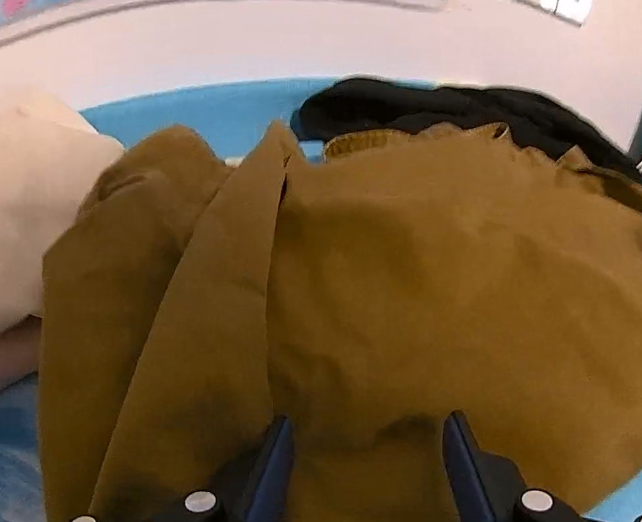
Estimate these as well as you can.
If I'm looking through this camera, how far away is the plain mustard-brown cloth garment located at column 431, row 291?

16.0 cm

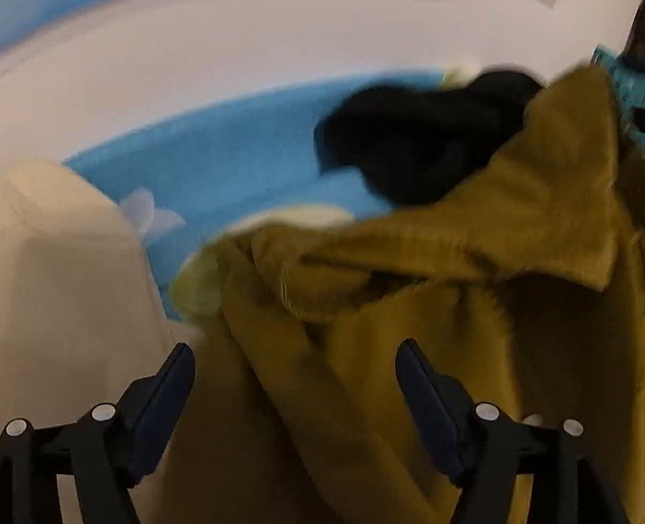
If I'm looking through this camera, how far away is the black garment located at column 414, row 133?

28.6 cm

